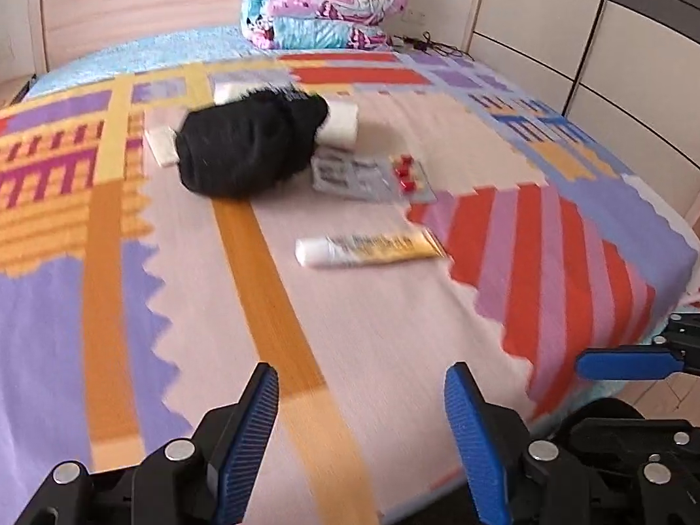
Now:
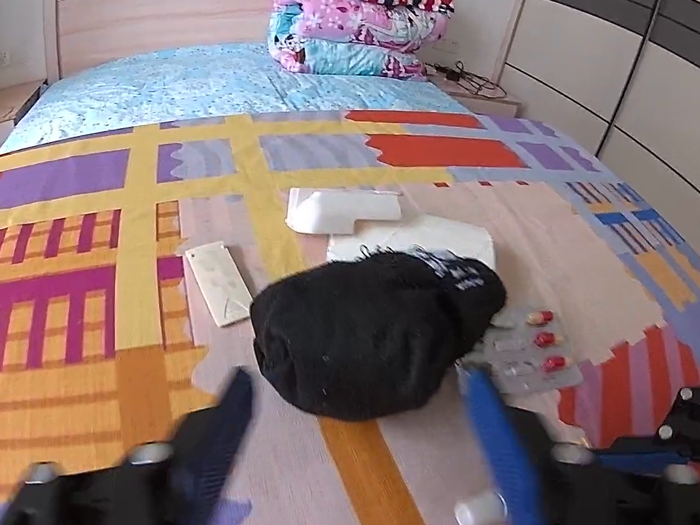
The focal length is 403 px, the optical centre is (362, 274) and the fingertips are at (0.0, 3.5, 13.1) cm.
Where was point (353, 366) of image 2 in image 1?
[221, 144]
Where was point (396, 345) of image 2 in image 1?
[245, 127]
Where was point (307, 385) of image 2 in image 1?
[198, 165]
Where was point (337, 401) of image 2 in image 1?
[214, 172]
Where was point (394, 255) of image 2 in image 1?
[259, 92]
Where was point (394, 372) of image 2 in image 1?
[244, 143]
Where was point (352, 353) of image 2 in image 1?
[220, 136]
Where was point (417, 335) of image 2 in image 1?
[257, 121]
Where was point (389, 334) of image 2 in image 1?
[241, 121]
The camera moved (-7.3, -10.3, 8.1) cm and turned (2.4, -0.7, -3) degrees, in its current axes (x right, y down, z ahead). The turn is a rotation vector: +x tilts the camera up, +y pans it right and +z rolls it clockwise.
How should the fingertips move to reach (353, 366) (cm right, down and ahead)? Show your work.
Same point in image 1: (221, 144)
Lens distortion: too large to triangulate
Depth ≈ 13.9 cm
Right of the camera = (x - centre x) * depth / focal length = (353 - 362) * 13.9 / 403 = -0.3 cm
Down from the camera = (y - centre y) * depth / focal length = (366 - 274) * 13.9 / 403 = 3.2 cm
Offset = (right, down, depth) - fingertips = (-0.3, 3.2, 13.9) - (0.0, 3.5, 13.1) = (-0.3, -0.3, 0.8) cm
Is that point where the fingertips would close? maybe
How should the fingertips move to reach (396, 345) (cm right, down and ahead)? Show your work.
Same point in image 1: (245, 127)
Lens distortion: too large to triangulate
Depth ≈ 13.8 cm
Right of the camera = (x - centre x) * depth / focal length = (396 - 362) * 13.8 / 403 = 1.2 cm
Down from the camera = (y - centre y) * depth / focal length = (345 - 274) * 13.8 / 403 = 2.4 cm
Offset = (right, down, depth) - fingertips = (1.2, 2.4, 13.8) - (0.0, 3.5, 13.1) = (1.2, -1.1, 0.7) cm
Is that point where the fingertips would close? maybe
